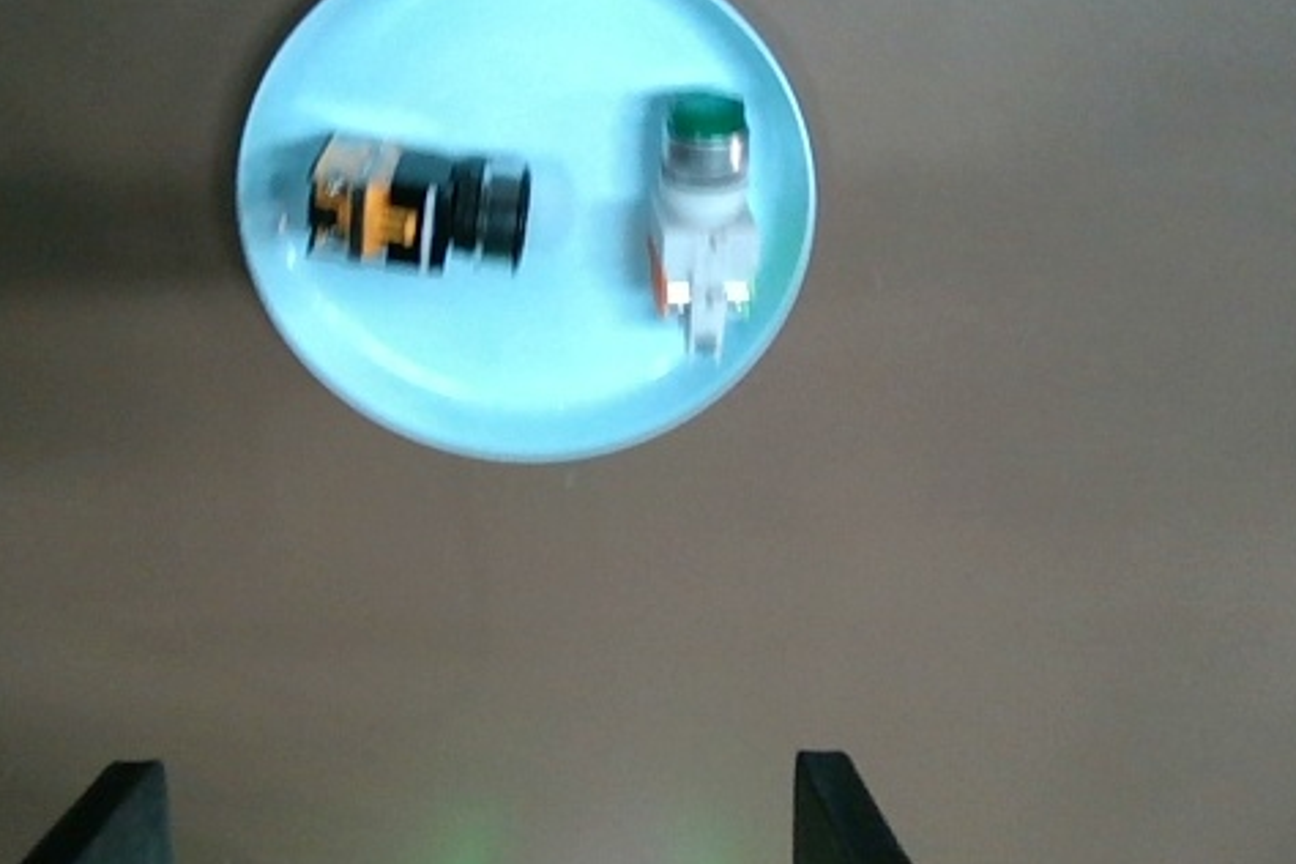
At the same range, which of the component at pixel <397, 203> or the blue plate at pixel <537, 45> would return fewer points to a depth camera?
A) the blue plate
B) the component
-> B
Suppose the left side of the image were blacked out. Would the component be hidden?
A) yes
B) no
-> A
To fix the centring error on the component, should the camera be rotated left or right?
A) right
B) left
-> B
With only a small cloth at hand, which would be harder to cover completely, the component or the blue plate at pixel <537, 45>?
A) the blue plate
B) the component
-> A
